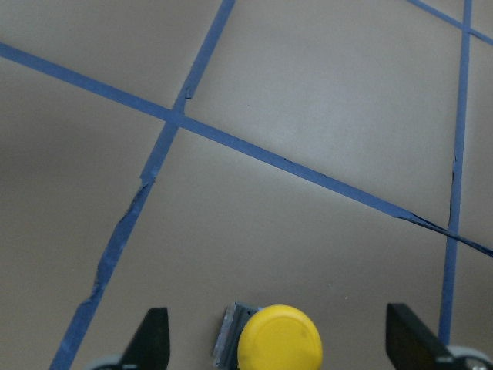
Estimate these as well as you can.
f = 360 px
**Fingertips to the yellow button at (280, 339), what's the distance? Give it in mm. Just the number.**
11

